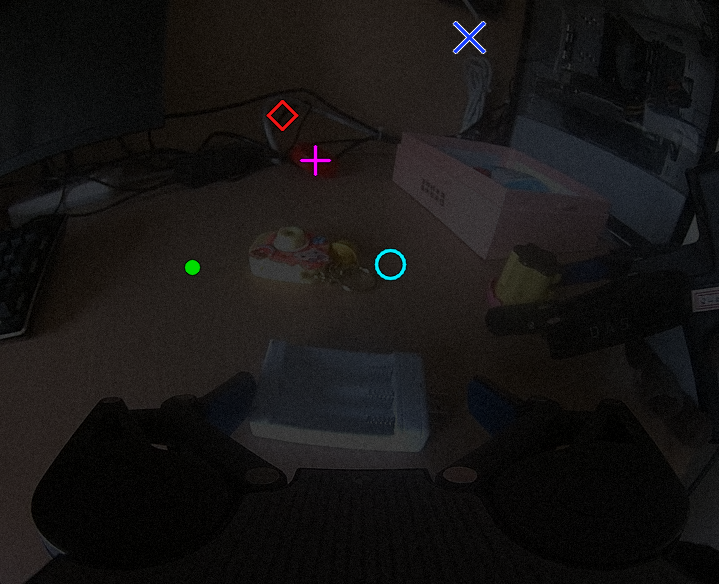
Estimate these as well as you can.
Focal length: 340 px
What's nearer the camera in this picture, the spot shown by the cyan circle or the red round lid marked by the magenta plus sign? The spot shown by the cyan circle
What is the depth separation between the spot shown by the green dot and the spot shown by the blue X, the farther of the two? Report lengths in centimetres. 20.5 cm
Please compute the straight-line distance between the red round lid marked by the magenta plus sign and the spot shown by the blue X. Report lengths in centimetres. 37.8 cm
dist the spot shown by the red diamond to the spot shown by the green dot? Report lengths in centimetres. 30.5 cm
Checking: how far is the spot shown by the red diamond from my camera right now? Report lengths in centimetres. 41.7 cm
